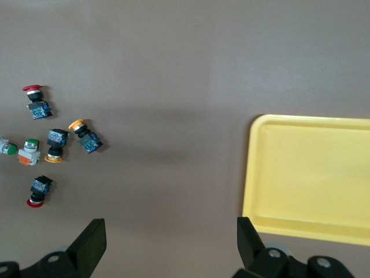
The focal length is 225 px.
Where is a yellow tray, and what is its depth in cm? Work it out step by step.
Pixel: (312, 180)
Endpoints: (305, 237), (310, 116)
Apparent span = sqrt((310 - 305)**2 + (237 - 116)**2) = 121 px
True span ~ 26.4 cm
Distance = focal length * true span / apparent span = 225 * 26.4 / 121 = 49.1 cm
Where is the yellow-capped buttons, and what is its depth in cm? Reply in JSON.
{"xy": [85, 138], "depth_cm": 52.3}
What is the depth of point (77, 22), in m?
0.503
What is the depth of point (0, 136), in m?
0.594
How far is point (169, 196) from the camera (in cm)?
54.8
